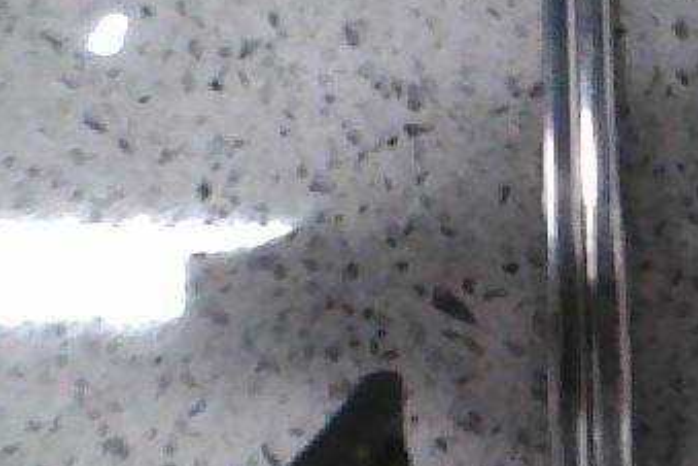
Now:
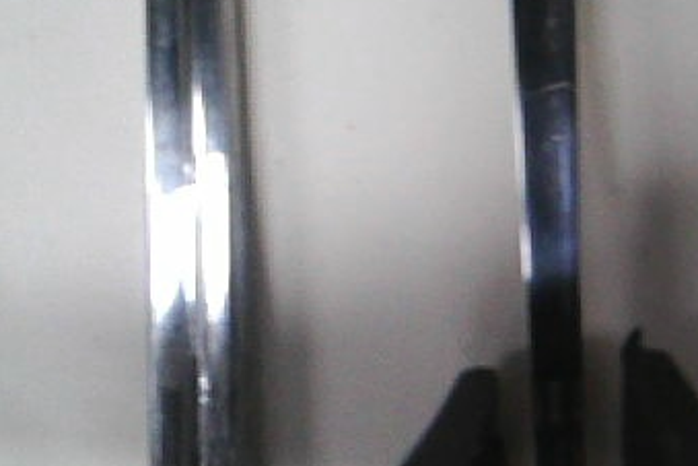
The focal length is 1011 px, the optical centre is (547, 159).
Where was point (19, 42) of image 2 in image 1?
out of view
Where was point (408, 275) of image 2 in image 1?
out of view
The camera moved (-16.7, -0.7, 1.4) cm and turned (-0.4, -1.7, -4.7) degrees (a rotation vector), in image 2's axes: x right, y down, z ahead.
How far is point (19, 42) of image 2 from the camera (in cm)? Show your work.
Match in image 1: out of view, so can't triangulate
Depth by eye ≈ 11.8 cm
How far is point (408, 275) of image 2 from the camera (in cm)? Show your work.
Match in image 1: out of view, so can't triangulate
Depth by eye ≈ 12.3 cm
